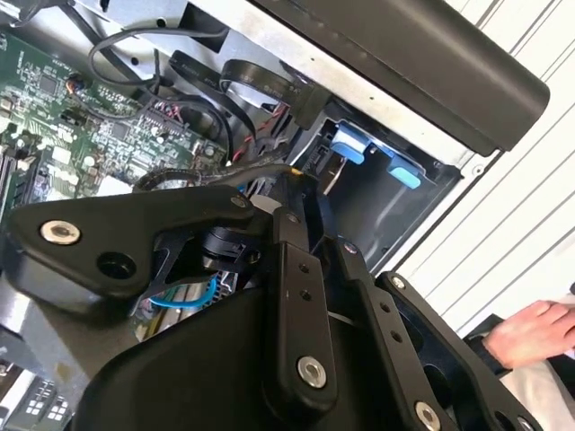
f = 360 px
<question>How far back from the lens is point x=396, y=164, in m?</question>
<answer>0.168 m</answer>
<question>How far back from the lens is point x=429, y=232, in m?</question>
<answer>0.179 m</answer>
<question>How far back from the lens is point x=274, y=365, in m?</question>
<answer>0.065 m</answer>
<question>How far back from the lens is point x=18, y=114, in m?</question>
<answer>0.285 m</answer>
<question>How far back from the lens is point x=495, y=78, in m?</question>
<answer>0.140 m</answer>
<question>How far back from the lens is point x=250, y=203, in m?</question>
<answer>0.119 m</answer>
